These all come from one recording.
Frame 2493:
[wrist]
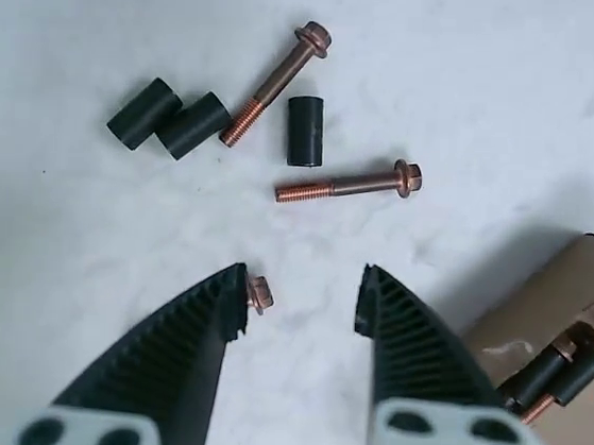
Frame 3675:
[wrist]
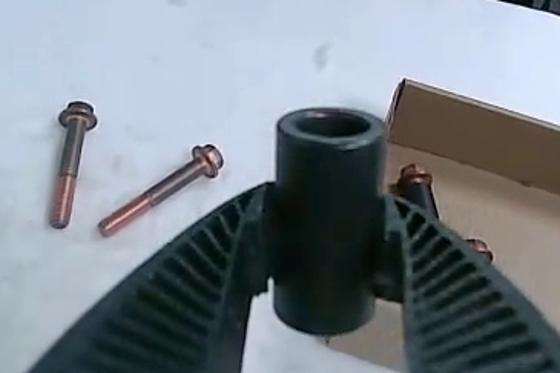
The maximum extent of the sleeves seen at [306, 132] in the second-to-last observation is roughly 0.034 m.
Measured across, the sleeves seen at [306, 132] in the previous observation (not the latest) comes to 0.017 m.
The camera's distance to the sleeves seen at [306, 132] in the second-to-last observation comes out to 0.230 m.
